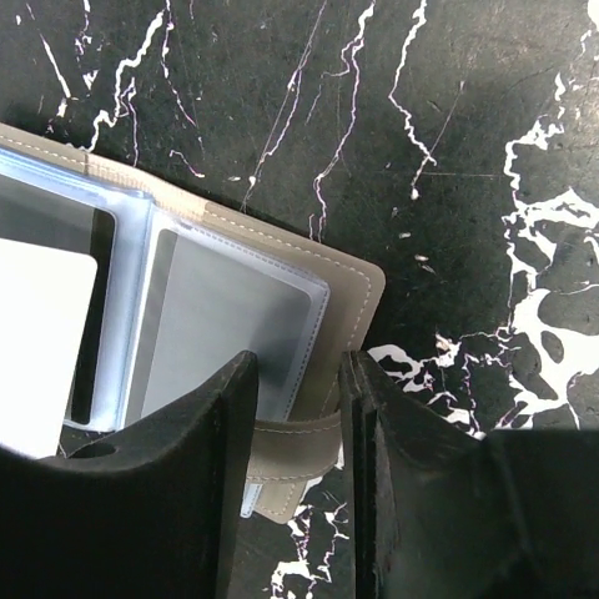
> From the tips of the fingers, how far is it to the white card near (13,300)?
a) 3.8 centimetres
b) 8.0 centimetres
b
